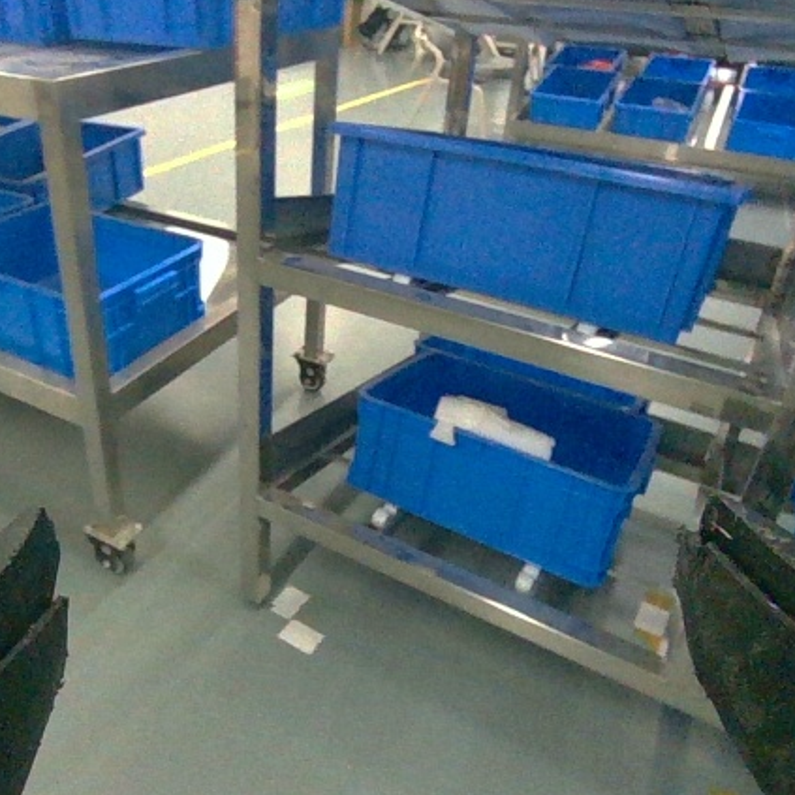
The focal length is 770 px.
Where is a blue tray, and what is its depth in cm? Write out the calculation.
Location: (553, 512)
Opposite edges: (361, 393), (630, 508)
Apparent span = √((630 - 361)² + (508 - 393)²) = 293 px
Real span ≈ 42.2 cm
Distance = focal length · real span / apparent span = 770 · 42.2 / 293 = 110.9 cm
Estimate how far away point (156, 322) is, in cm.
137.1
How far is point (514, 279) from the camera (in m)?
0.90
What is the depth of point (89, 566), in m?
1.46
